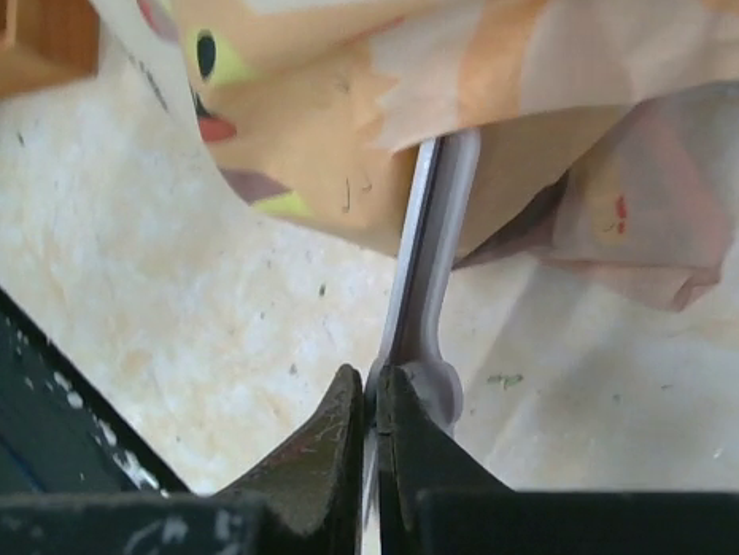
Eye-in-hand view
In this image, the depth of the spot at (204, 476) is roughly 30.3 centimetres.
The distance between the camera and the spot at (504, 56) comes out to 11.2 centimetres.
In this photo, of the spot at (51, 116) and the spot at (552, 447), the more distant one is the spot at (51, 116).
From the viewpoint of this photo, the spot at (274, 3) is 12.5 centimetres away.
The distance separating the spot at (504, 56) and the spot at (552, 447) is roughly 15.5 centimetres.
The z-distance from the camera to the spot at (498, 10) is 11.1 centimetres.
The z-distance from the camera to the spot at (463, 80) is 11.7 centimetres.
